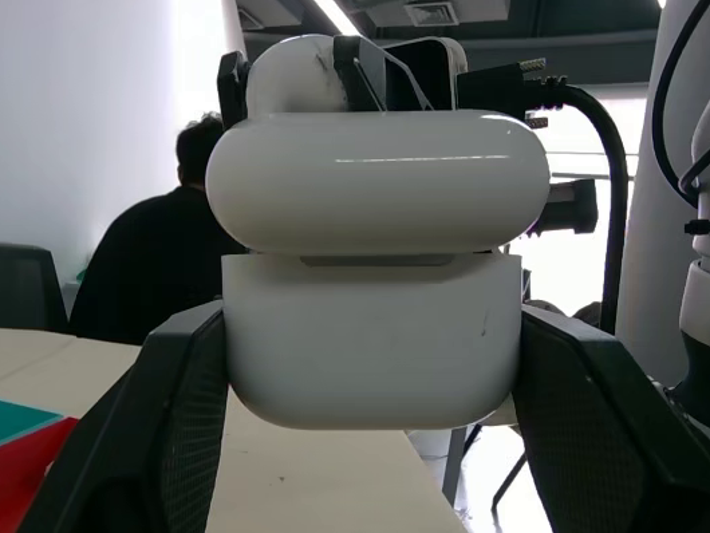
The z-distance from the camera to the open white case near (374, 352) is 9 centimetres.
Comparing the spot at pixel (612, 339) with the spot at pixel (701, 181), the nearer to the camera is the spot at pixel (612, 339).
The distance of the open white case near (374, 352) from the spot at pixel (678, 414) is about 4 centimetres.
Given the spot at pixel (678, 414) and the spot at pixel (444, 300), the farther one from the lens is the spot at pixel (444, 300).
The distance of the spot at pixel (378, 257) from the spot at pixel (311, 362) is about 2 centimetres.
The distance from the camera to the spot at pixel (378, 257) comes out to 9 centimetres.
